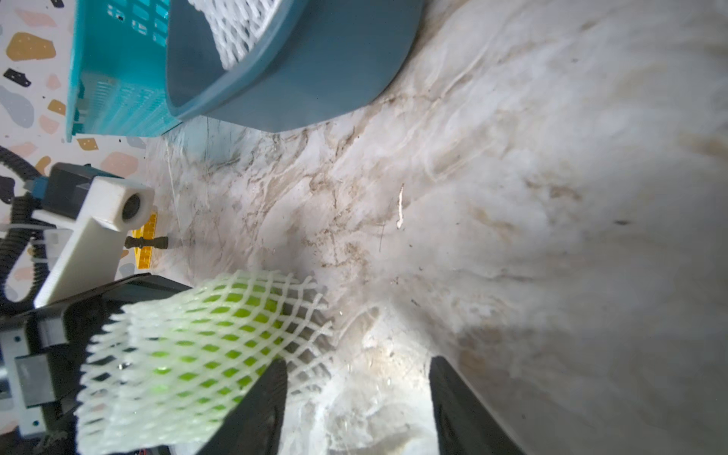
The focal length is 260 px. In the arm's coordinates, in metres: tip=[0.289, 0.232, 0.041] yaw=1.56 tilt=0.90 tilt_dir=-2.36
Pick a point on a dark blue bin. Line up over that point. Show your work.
Dark blue bin: at (327, 55)
Spot straight below the gripper: (402, 351)
Offset right in the picture ≈ -0.003 m
Offset up in the picture ≈ 0.110 m
Picture right, in the arm's axes = (cos(yaw), sin(yaw)) = (cos(1.56), sin(1.56)) = (0.011, 1.000)
Picture up, in the arm's axes = (-sin(yaw), cos(yaw)) = (-1.000, 0.011)
Move = offset right × picture right + offset up × picture up = -0.003 × (0.011, 1.000) + 0.110 × (-1.000, 0.011) = (-0.110, -0.002) m
Goal = tip + move = (0.289, 0.232) + (-0.110, -0.002) = (0.179, 0.230) m
Distance to move = √((-0.110)² + (-0.002)²) = 0.110 m
Lined up to begin with (within 0.02 m)? 0.110 ≥ 0.02, so no
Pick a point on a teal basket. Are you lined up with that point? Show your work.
Teal basket: at (117, 95)
Spot straight below the gripper: (402, 351)
Offset right in the picture ≈ -0.238 m
Offset up in the picture ≈ 0.170 m
Picture right, in the arm's axes = (cos(yaw), sin(yaw)) = (cos(1.56), sin(1.56)) = (0.011, 1.000)
Picture up, in the arm's axes = (-sin(yaw), cos(yaw)) = (-1.000, 0.011)
Move = offset right × picture right + offset up × picture up = -0.238 × (0.011, 1.000) + 0.170 × (-1.000, 0.011) = (-0.173, -0.236) m
Goal = tip + move = (0.289, 0.232) + (-0.173, -0.236) = (0.116, -0.004) m
Distance to move = √((-0.173)² + (-0.236)²) = 0.293 m
Lined up (within 0.02 m)? 0.293 ≥ 0.02, so no
